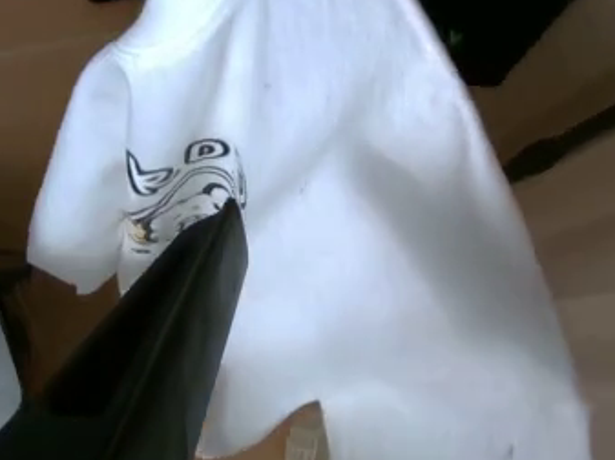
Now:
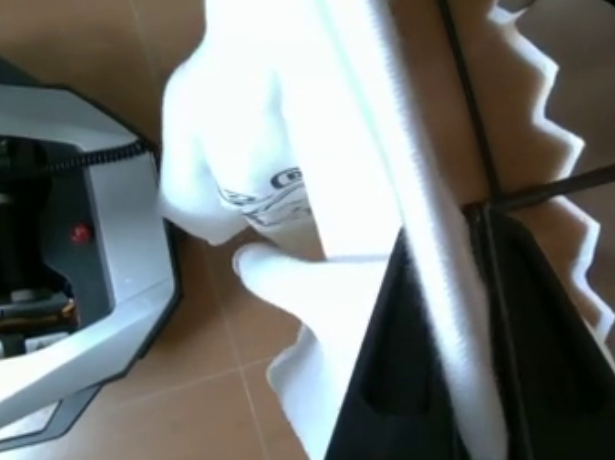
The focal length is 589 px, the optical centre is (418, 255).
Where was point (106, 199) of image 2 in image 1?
out of view
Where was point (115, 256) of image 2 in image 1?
out of view
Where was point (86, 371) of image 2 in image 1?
out of view
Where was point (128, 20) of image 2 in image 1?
out of view
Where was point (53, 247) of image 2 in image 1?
out of view
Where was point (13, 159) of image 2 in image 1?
out of view
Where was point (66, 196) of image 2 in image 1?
out of view
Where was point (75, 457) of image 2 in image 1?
out of view
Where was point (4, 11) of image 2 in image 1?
out of view
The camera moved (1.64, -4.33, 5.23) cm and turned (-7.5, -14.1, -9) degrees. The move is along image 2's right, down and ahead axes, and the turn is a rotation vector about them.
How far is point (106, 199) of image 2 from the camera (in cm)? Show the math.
Same point in image 1: out of view, so can't triangulate
Depth by eye ~ 96.1 cm
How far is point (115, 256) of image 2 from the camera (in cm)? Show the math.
Same point in image 1: out of view, so can't triangulate
Depth by eye ~ 94.1 cm
